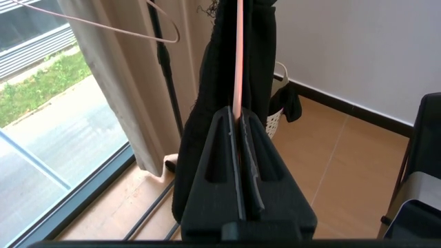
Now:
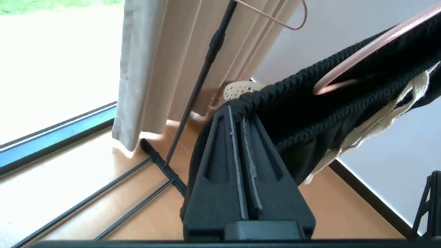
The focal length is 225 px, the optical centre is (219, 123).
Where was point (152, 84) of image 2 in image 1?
[148, 112]
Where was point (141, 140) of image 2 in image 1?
[166, 163]
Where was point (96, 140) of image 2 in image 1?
[129, 176]
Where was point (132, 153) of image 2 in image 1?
[162, 176]
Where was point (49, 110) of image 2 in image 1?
[85, 164]
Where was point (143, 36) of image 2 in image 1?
[110, 78]
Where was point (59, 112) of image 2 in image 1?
[93, 163]
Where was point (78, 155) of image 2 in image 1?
[118, 193]
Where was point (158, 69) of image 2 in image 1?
[145, 98]
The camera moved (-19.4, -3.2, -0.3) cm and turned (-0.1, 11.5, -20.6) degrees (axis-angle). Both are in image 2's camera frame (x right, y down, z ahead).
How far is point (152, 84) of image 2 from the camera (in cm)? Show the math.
Same point in image 1: (148, 112)
Lens distortion: small
Without the rotation = (148, 112) rotated by (0.1, -11.5, 20.6) degrees = (105, 76)
Parallax in x = 105 - 152 = -47 px
Pixels from centre = 105 - 219 = -114 px
Depth = (focal length * move right - pixels from centre * move ahead) / parallax = (225 * (-19.4) - (-114) * (-0.3)) / (-47) = (-4365 - 34.2) / (-47) = -4399.2 / (-47) = 93.6 cm
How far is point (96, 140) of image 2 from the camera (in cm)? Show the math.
Same point in image 1: (129, 176)
Lens distortion: small
Without the rotation = (129, 176) rotated by (0.1, -11.5, 20.6) degrees = (57, 134)
Parallax in x = 57 - 96 = -39 px
Pixels from centre = 57 - 219 = -162 px
Depth = (focal length * move right - pixels from centre * move ahead) / parallax = (225 * (-19.4) - (-162) * (-0.3)) / (-39) = (-4365 - 48.6) / (-39) = -4413.6 / (-39) = 113.2 cm
